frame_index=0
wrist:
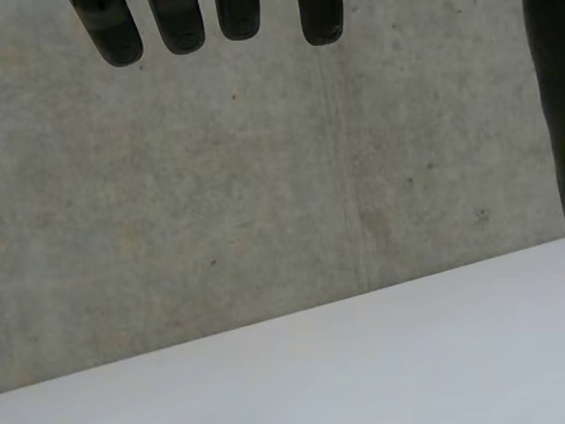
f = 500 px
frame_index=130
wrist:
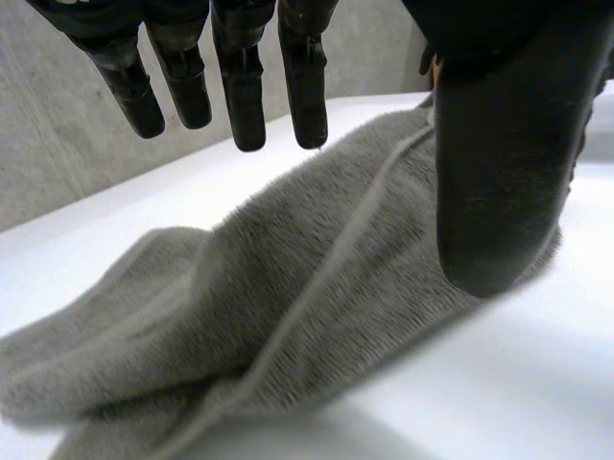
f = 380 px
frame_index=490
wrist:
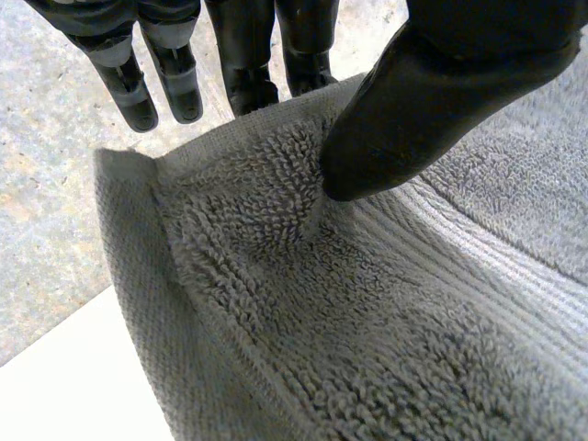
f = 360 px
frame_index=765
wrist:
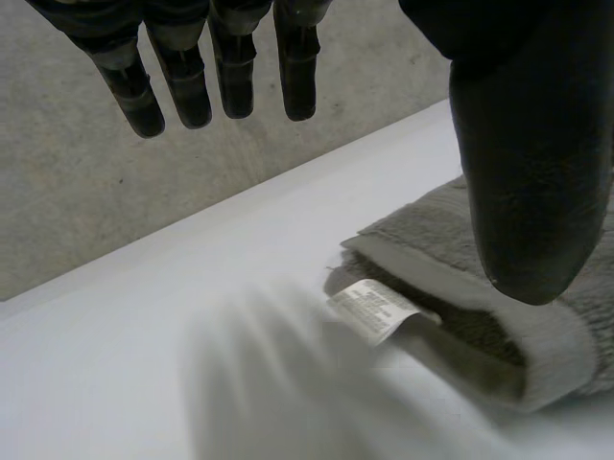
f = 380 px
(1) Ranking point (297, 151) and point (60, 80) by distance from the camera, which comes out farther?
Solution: point (297, 151)
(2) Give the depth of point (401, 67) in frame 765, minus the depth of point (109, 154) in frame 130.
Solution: 112 millimetres
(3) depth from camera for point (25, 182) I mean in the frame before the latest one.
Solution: 452 millimetres
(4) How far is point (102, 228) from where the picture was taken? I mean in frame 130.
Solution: 522 millimetres
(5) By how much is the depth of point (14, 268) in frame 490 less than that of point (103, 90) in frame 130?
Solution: 185 millimetres
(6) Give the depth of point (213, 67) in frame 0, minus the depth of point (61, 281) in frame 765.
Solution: 110 millimetres
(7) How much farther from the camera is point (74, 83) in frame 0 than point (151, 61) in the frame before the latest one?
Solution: 139 millimetres
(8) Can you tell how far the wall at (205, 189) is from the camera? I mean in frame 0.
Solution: 694 millimetres
